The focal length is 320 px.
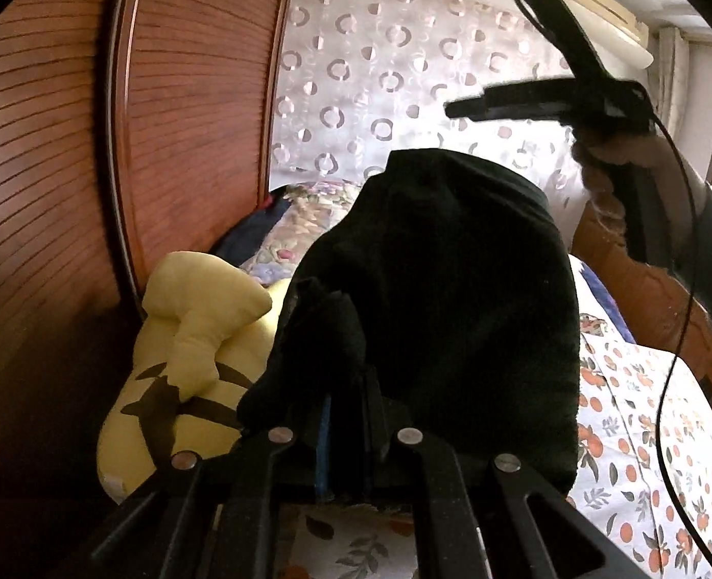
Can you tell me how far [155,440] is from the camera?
0.701 ft

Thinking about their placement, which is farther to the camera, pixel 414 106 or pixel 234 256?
pixel 414 106

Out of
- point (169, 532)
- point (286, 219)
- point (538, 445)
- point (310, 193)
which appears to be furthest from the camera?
point (310, 193)

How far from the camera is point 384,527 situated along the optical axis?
13.7cm

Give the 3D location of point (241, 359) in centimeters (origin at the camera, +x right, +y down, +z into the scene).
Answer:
(-11.5, 6.9, 30.1)

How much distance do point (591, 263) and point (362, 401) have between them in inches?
82.42

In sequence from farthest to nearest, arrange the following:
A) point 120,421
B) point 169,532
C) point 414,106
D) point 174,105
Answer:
point 414,106 > point 174,105 > point 120,421 > point 169,532

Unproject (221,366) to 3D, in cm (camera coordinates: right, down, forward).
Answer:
(-13.2, 7.5, 28.8)

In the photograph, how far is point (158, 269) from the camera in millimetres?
350

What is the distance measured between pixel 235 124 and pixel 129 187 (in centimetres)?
41.1

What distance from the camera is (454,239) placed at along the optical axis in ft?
0.555

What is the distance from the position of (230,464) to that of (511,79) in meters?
1.975

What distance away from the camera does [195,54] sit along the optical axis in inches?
17.36

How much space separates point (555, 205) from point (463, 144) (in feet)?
2.347

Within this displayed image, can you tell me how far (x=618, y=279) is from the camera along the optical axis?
4.332ft

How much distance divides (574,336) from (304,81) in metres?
1.854

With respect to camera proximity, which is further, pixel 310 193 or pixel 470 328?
pixel 310 193

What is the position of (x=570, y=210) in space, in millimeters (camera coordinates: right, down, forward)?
(1390, -522, 1679)

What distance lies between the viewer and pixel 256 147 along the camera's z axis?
2.920 ft

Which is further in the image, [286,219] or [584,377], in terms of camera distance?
[286,219]

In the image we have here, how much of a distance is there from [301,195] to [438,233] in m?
0.964

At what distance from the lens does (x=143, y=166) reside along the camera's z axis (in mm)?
429

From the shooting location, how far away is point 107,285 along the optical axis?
0.419 metres
